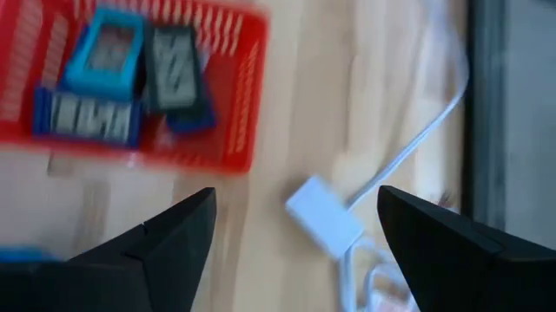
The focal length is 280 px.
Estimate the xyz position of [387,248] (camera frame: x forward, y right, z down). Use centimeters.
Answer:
(25.9, 10.1, 8.7)

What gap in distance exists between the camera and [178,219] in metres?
0.075

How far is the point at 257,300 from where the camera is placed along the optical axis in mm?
228

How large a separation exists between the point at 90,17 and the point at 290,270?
249 mm

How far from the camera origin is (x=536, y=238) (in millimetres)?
307

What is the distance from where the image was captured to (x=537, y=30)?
1.096 feet

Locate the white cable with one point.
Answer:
(406, 151)

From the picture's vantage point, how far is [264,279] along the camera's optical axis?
0.231 meters

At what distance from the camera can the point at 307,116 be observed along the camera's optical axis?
0.826 feet

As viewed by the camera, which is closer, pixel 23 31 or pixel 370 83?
pixel 23 31

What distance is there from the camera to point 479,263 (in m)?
0.062

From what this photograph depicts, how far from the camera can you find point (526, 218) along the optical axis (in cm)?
30.6

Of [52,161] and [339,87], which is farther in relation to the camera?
[339,87]

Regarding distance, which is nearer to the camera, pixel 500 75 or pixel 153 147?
pixel 153 147

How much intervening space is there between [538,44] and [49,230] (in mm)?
523

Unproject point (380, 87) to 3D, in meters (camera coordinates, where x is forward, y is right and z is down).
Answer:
(0.272, 0.101, -0.064)

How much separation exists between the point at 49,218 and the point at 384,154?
276 mm

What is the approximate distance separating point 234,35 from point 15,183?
0.187 m
